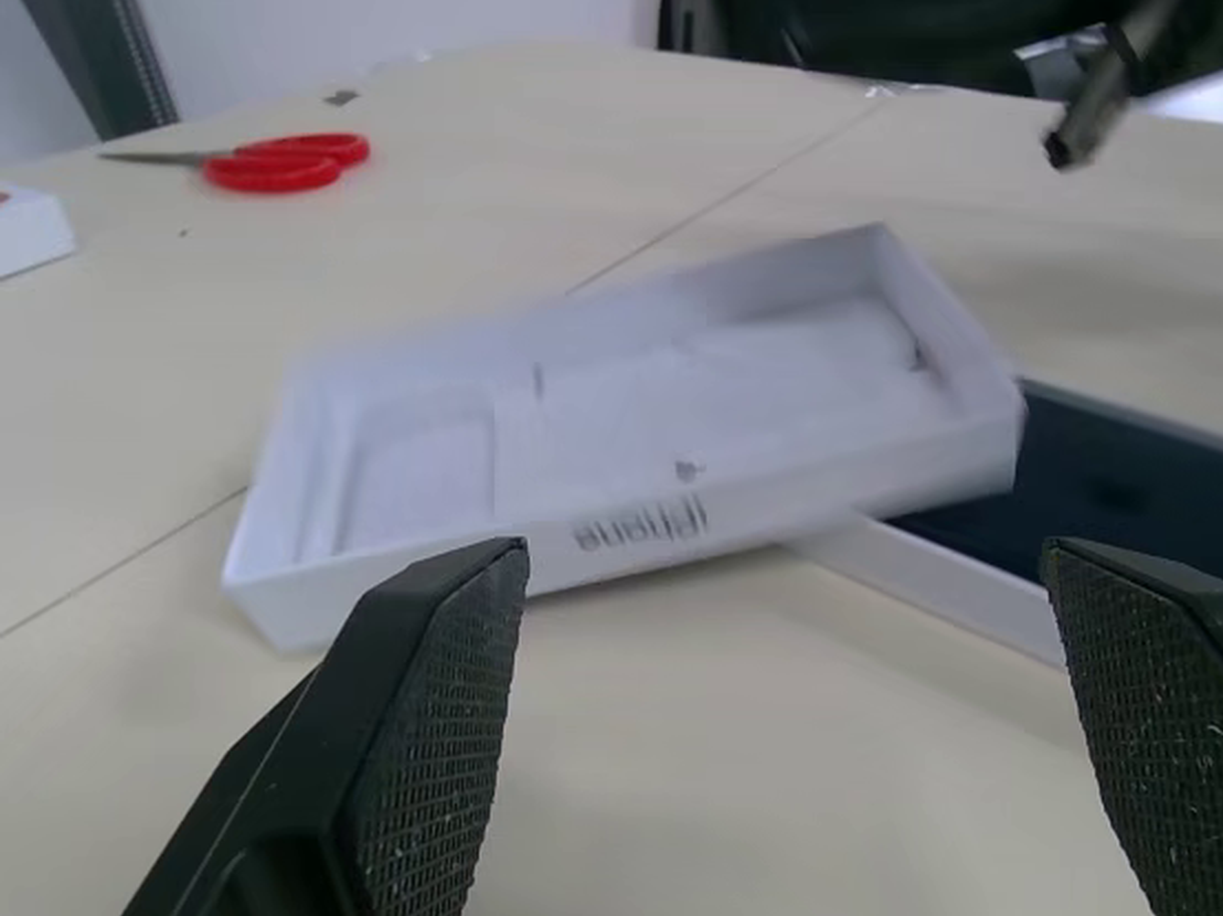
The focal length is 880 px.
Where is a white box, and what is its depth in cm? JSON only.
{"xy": [738, 402], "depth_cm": 26.1}
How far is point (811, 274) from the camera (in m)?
0.29
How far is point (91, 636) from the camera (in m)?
0.22
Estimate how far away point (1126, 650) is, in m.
0.08
